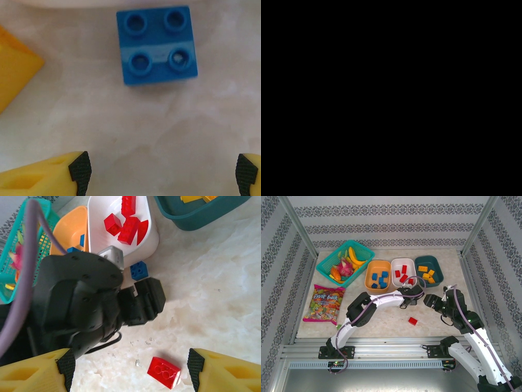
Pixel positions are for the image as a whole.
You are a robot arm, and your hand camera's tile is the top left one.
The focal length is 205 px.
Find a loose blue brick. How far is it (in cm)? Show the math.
Location: (156, 45)
Edge pixels: (152, 8), (161, 82)
Size in pixels = sqrt((161 - 152)^2 + (82 - 8)^2) = 75 px
Actual size ≈ 3.0 cm
Distance = focal length * actual size / size in pixels = 205 * 3.0 / 75 = 8.2 cm
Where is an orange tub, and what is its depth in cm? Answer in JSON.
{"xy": [15, 71], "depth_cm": 8.4}
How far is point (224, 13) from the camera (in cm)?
10.8
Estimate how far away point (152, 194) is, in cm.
10.1
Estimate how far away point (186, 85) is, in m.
0.104
